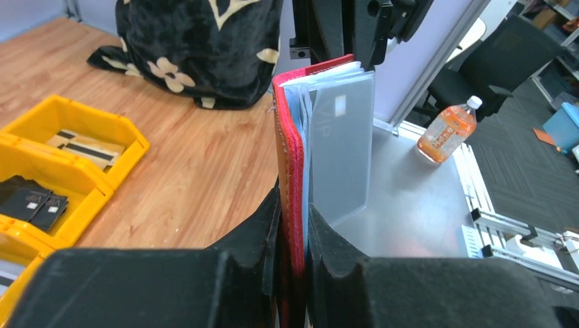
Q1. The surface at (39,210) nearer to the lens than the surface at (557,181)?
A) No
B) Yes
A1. B

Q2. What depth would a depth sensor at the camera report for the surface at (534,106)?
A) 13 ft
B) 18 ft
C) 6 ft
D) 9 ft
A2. A

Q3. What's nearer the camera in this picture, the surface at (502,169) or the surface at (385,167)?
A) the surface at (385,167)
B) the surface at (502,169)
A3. A

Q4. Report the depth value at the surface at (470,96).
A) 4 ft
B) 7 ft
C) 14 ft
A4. B

